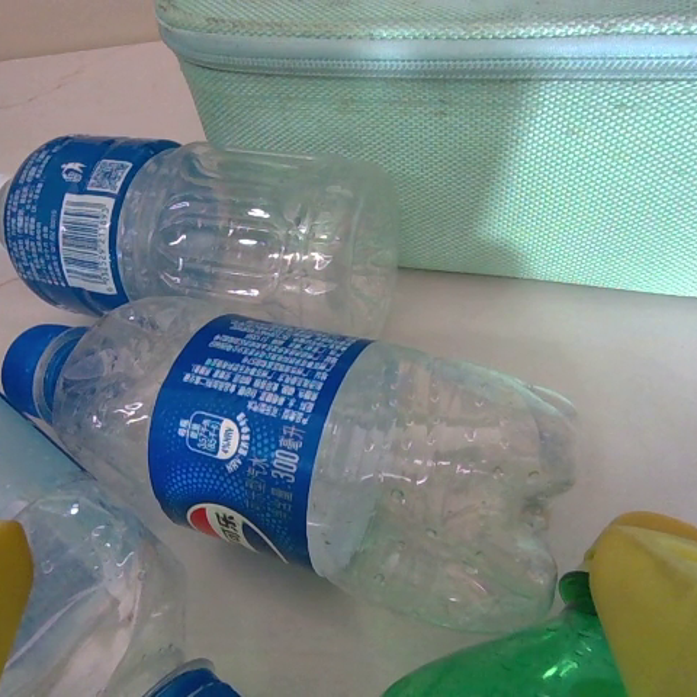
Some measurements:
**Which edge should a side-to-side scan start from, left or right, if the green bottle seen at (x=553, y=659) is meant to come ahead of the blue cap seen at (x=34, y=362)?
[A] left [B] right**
B

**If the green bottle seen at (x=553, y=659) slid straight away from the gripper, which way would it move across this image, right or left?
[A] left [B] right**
B

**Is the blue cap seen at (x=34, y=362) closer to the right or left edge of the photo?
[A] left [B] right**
A

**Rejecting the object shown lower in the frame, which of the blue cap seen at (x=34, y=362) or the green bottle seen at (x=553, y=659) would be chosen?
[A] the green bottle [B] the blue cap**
B

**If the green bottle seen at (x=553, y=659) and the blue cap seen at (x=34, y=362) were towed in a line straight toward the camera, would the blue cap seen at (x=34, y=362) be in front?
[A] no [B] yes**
A

